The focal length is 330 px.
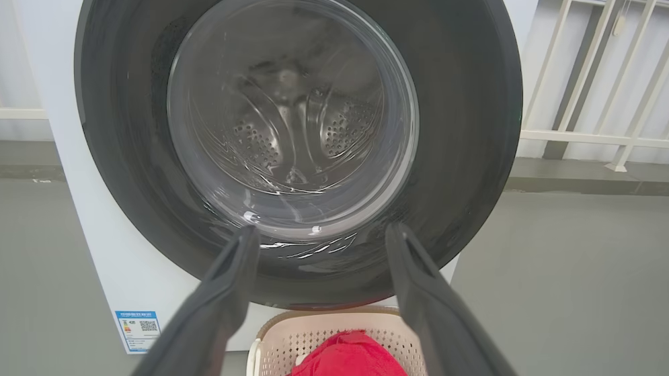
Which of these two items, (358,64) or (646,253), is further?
(646,253)

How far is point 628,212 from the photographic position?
143.1 cm

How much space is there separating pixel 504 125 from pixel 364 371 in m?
0.419

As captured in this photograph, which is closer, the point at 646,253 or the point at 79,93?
the point at 79,93

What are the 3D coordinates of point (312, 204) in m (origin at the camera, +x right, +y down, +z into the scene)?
(-0.035, 0.028, 0.527)

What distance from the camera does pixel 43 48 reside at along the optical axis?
14.81 inches

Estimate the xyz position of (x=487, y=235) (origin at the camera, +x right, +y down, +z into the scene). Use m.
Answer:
(0.547, 0.172, 1.178)

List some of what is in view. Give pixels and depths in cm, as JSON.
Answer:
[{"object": "door", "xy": [295, 101], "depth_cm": 47.6}]

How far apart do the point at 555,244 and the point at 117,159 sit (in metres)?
1.325

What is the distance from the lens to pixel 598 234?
4.088 feet

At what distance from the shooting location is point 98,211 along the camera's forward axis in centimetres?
47.4

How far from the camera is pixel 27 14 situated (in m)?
0.360

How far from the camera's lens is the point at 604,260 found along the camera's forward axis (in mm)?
1091

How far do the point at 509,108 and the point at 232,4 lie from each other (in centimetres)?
33.3

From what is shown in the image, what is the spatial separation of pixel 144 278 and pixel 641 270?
4.653ft

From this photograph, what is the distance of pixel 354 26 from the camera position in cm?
40.4

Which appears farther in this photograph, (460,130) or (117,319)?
(117,319)

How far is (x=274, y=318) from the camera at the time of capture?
1.860 ft
